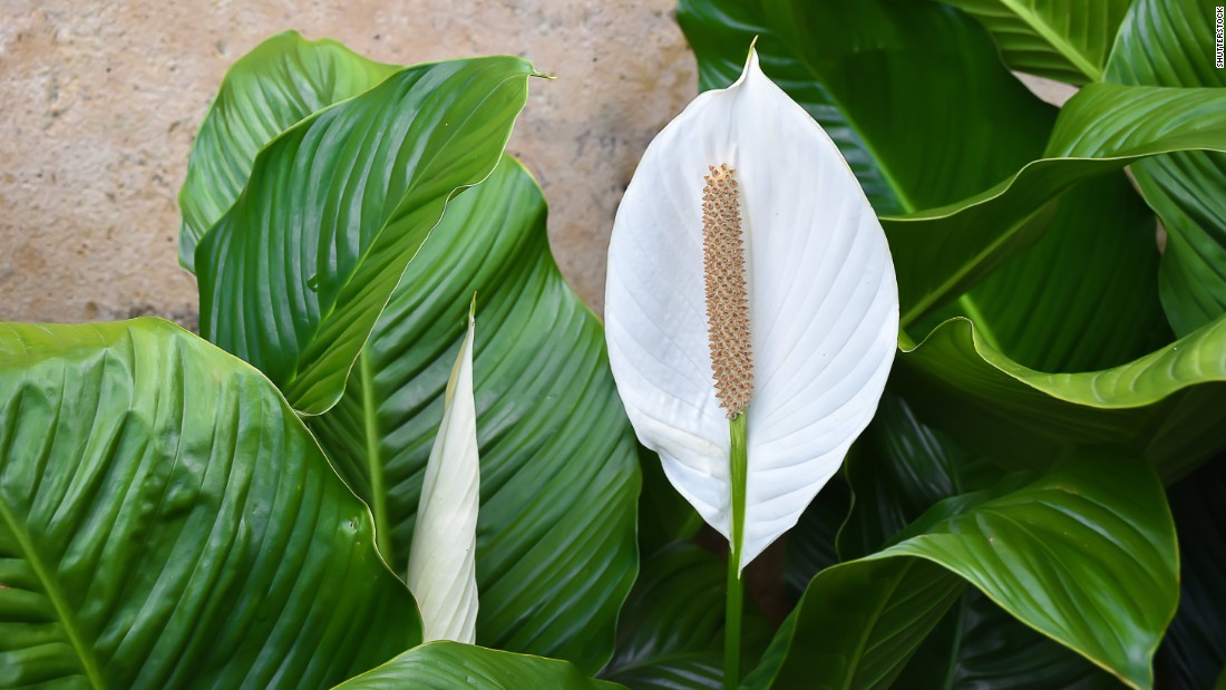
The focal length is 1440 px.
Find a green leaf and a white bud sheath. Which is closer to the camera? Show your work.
Green leaf: at (517, 426), depth ≈ 52.1 cm
White bud sheath: at (781, 304), depth ≈ 41.8 cm
Compare the depths: 41.8 < 52.1
Closer to the camera: white bud sheath
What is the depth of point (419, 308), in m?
0.517
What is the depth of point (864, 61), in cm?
58.5
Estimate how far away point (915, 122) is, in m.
0.589
